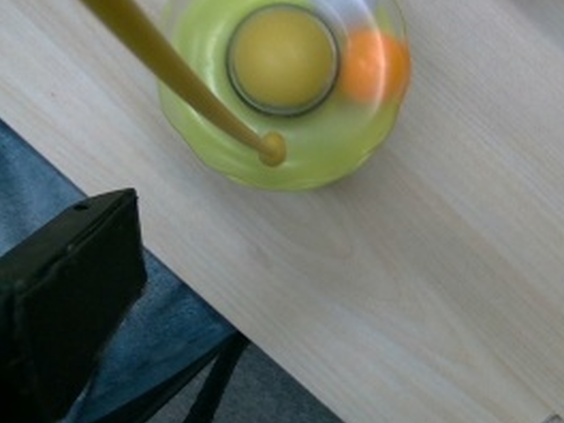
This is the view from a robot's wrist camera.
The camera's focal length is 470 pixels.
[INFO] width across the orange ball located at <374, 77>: 2.4 centimetres
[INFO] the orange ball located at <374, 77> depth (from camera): 15.4 centimetres
